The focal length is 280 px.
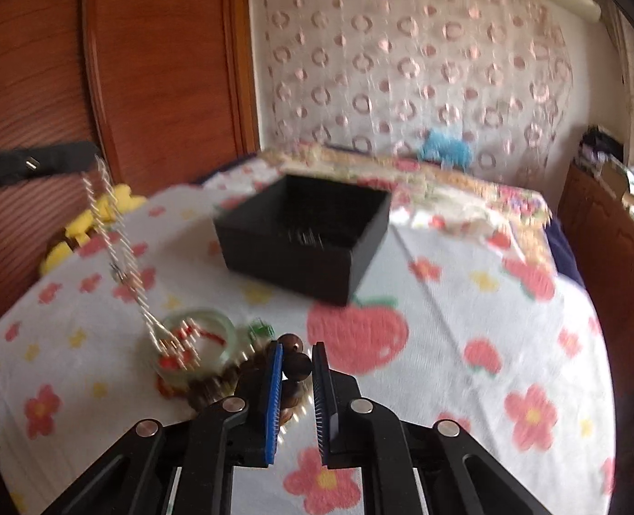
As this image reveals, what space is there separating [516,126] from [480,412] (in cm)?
203.6

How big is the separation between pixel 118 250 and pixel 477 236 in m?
0.81

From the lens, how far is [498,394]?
6.09 inches

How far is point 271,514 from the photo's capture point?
0.336 ft

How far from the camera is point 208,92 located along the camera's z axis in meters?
1.02

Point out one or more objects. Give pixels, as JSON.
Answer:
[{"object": "pearl necklace", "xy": [125, 257]}, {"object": "brown bead bracelet", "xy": [298, 366]}]

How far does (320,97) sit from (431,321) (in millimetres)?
2113

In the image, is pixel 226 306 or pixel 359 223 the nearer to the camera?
pixel 226 306

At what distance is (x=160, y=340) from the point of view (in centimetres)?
18.8

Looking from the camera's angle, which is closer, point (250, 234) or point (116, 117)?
point (250, 234)

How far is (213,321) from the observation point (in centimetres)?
20.7

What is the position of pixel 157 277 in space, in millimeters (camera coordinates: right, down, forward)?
(-166, 18, 260)

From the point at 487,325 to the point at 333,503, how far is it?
7.27 inches

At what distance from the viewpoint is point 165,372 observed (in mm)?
169

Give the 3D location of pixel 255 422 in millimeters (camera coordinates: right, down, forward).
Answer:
(-17, 47, 69)

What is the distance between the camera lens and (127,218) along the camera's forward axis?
37.7cm

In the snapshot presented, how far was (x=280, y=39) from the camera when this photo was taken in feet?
5.55

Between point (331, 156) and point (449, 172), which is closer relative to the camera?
point (449, 172)
